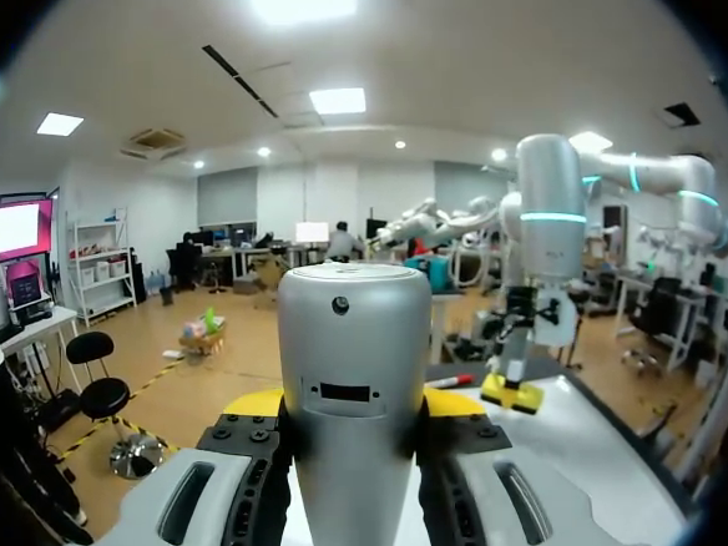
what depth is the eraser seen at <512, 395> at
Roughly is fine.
approximately 32 centimetres
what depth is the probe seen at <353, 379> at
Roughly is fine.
approximately 7 centimetres
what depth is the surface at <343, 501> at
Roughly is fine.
approximately 7 centimetres
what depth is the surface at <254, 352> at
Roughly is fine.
approximately 224 centimetres
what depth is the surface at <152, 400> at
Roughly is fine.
approximately 128 centimetres
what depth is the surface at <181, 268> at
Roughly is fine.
approximately 436 centimetres
